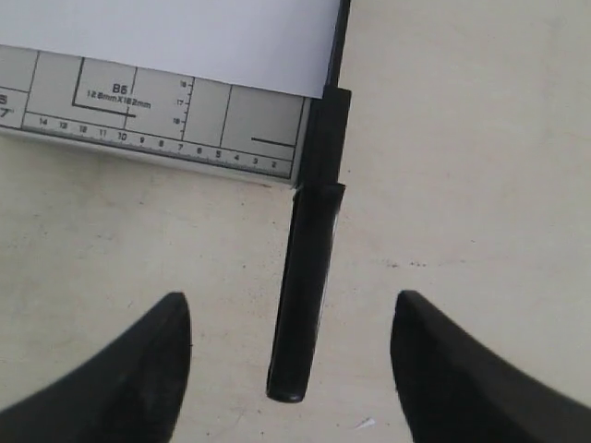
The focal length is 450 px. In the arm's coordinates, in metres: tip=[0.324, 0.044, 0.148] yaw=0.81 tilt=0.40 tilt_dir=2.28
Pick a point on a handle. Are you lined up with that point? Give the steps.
Handle: at (305, 277)
Where the gripper would land: (276, 264)
Error right in the image ≈ 0.011 m
Error up in the image ≈ 0.003 m
Image right, in the arm's axes = (cos(yaw), sin(yaw)) = (cos(0.81), sin(0.81)) = (0.689, 0.724)
Image up, in the arm's axes = (-sin(yaw), cos(yaw)) = (-0.724, 0.689)
Move = error right × image right + error up × image up = 0.011 × (0.689, 0.724) + 0.003 × (-0.724, 0.689) = (0.005, 0.010) m
New position = tip + move = (0.324, 0.044) + (0.005, 0.010) = (0.329, 0.054) m
Length of the move = √(0.005² + 0.010²) = 0.011 m
Lined up (within 0.02 m)? 0.011 < 0.02, so yes
